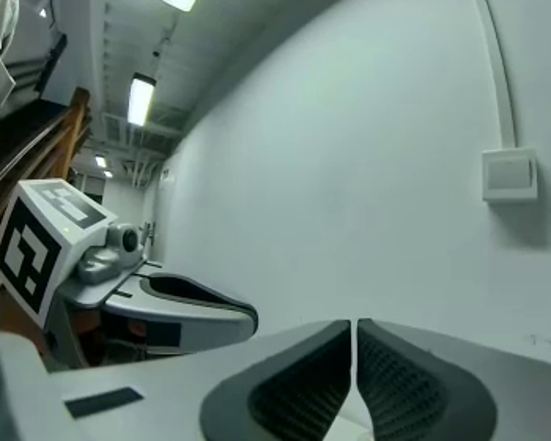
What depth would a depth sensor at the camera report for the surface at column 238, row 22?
About 56.0 inches.
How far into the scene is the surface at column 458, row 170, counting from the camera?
About 13.0 inches.
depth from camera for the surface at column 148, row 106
About 90.6 inches.
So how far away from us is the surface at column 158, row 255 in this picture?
About 119.4 inches.
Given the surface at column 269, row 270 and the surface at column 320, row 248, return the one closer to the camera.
The surface at column 320, row 248.
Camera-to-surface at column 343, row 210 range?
About 22.4 inches.
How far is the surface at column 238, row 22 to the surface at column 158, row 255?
About 105.1 inches.
